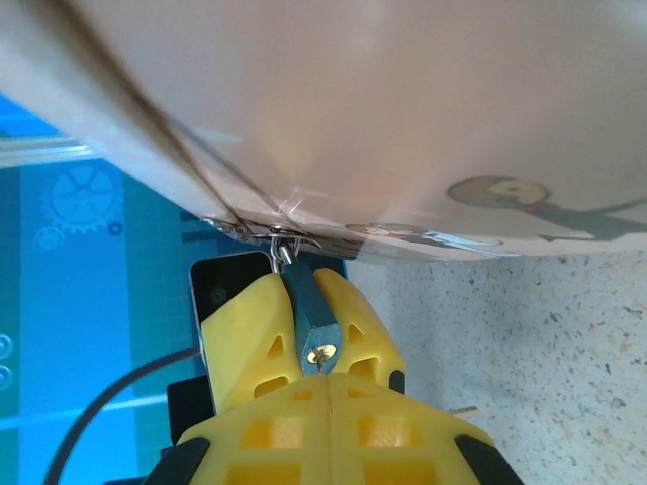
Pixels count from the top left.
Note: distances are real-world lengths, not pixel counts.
Distance (the spot at <431, 392>, the spot at <348, 441>) = 11.8 inches
the spot at <19, 415> → the padlock @ <308, 308> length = 32.7 inches
range the spot at <160, 204> to the spot at <478, 319> = 27.5 inches
more distant: the padlock @ <308, 308> or the spot at <19, 415> = the spot at <19, 415>
the spot at <534, 390> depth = 7.4 inches
nearer item, the spot at <348, 441> vs the spot at <302, 286> = the spot at <348, 441>
farther one between the spot at <160, 204> and the spot at <431, 392> = the spot at <160, 204>
